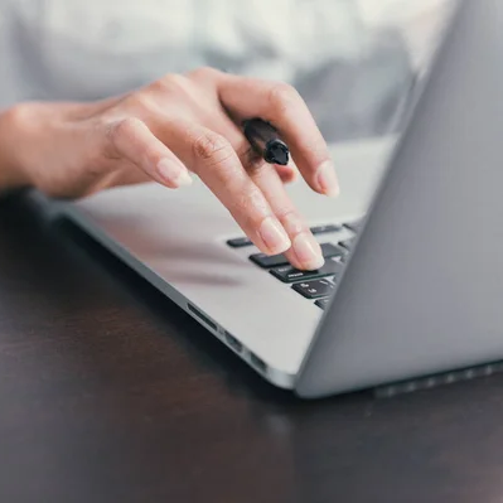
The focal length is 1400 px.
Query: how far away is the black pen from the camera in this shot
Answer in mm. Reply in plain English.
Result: The camera is separated from the black pen by 700 mm.
